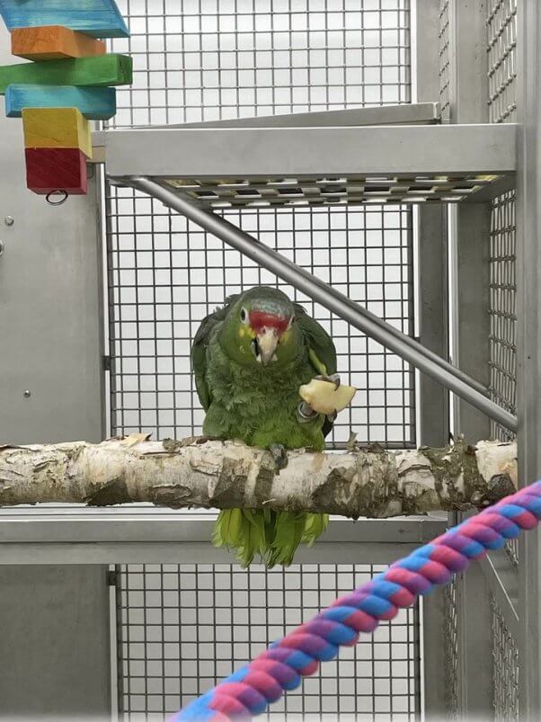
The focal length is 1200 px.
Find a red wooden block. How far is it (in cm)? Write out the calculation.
Position in the image: (56, 171)
Edges: (26, 165), (85, 175)
Size in pixels = sqrt((85 - 26)**2 + (175 - 165)**2) = 60 px
Real size ~ 4.5 cm
Depth = focal length * real size / size in pixels = 1200 * 4.5 / 60 = 90.0 cm
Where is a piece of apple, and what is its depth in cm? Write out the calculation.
Position in the image: (326, 396)
Edges: (298, 392), (352, 399)
Size in pixels = sqrt((352 - 298)**2 + (399 - 392)**2) = 54 px
Real size ~ 3.9 cm
Depth = focal length * real size / size in pixels = 1200 * 3.9 / 54 = 86.7 cm
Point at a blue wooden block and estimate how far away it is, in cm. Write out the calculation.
Position in the image: (62, 100)
Edges: (5, 97), (116, 102)
Size in pixels = sqrt((116 - 5)**2 + (102 - 97)**2) = 111 px
Real size ~ 8.2 cm
Depth = focal length * real size / size in pixels = 1200 * 8.2 / 111 = 88.6 cm
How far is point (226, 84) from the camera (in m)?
1.125
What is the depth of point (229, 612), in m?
1.189
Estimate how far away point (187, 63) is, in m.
1.121
